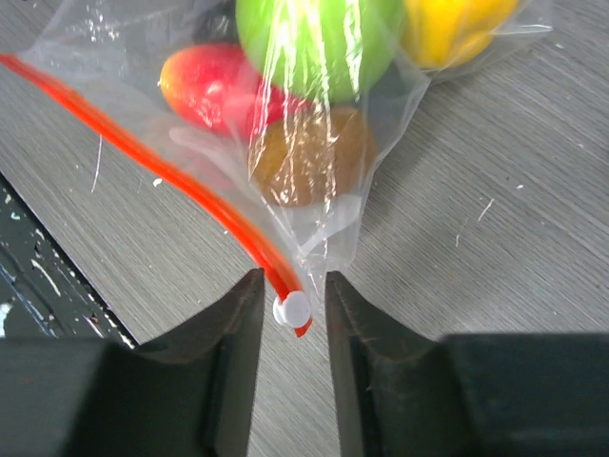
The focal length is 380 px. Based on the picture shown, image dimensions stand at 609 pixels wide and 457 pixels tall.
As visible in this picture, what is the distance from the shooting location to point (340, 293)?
0.381ft

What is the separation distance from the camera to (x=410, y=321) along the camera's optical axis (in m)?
0.256

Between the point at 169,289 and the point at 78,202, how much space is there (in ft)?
0.423

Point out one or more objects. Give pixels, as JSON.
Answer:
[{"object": "zipper", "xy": [292, 307]}, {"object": "zip-top bag", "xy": [328, 224]}]

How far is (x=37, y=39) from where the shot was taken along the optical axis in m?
0.369

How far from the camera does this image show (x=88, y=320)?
34.0cm

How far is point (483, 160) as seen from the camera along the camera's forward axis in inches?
9.64

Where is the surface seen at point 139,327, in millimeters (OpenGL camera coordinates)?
(-139, -83, -324)

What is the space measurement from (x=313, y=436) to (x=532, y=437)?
0.918ft

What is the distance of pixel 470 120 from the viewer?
24.8cm

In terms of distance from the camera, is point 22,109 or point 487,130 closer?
point 487,130

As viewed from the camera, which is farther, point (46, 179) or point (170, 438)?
point (46, 179)

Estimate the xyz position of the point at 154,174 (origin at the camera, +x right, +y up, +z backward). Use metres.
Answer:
(-0.126, 0.050, -0.323)

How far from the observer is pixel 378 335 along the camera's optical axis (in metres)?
0.081

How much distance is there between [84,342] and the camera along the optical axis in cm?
3.5

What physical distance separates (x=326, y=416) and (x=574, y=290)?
0.184m

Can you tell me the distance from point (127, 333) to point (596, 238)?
0.358m

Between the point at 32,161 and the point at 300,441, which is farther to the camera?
the point at 32,161
